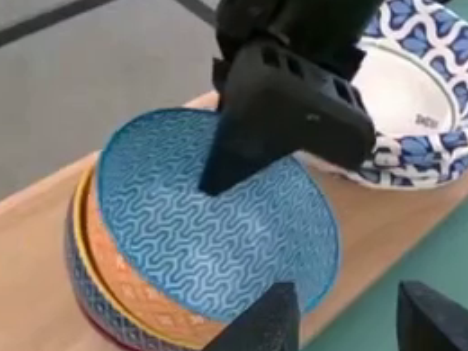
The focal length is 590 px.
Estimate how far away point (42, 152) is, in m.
1.57
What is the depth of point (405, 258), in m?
0.47
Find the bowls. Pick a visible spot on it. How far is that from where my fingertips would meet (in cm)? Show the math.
Where the fingertips would meet: pixel (349, 309), depth ≈ 11.0 cm
Bowls: pixel (204, 229), depth ≈ 29.5 cm
Ahead = object depth − fingertip depth = 29.5 − 11.0 = 18.5 cm
Right of the fingertips ≈ -5.6 cm
Down from the fingertips ≈ -0.8 cm
Total distance = √(ahead² + right² + down²) = √(18.5² + (-5.6)² + (-0.8)²) = 19.3 cm
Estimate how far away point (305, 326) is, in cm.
37.1
